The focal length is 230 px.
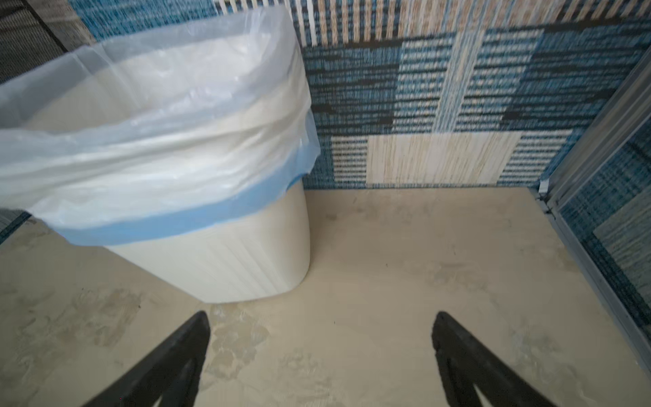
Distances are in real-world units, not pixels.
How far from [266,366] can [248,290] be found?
0.308ft

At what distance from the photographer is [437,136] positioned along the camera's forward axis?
0.405 meters

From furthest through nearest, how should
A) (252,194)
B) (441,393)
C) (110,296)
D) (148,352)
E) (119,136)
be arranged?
(110,296) → (148,352) → (441,393) → (252,194) → (119,136)

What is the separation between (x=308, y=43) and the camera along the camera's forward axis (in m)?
0.330

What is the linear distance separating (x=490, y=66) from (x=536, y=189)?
27.2cm

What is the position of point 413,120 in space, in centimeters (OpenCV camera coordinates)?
(15.5, -12.8, 39.0)

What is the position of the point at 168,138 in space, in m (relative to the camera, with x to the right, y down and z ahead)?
(-0.084, -0.032, 0.125)

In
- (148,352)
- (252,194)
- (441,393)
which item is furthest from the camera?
(148,352)

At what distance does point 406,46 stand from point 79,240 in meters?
0.412

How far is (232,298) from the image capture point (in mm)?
336

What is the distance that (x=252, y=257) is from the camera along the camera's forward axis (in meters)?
0.250

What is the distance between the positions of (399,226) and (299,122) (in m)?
0.302

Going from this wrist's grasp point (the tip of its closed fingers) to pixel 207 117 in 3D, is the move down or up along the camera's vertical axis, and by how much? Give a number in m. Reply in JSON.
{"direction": "up", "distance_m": 0.093}

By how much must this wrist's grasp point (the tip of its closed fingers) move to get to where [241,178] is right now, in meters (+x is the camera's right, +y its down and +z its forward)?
(-0.055, -0.065, 0.065)

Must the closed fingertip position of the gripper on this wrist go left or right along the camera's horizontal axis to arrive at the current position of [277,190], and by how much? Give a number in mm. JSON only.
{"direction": "left", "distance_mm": 35}

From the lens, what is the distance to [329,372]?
0.290 m

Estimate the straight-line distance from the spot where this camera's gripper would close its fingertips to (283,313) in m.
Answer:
0.274

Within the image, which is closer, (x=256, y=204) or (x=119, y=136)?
(x=119, y=136)

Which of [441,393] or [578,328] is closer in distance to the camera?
[441,393]

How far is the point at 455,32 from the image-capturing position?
30.0 cm

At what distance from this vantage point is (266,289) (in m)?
0.325

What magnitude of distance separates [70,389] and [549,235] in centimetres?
73.7

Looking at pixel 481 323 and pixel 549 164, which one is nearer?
pixel 481 323

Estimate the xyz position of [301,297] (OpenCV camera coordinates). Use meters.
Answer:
(-0.031, 0.139, 0.353)

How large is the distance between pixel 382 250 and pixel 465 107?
25.4 centimetres

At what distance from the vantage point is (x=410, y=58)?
0.328 metres

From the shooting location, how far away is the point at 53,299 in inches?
15.81
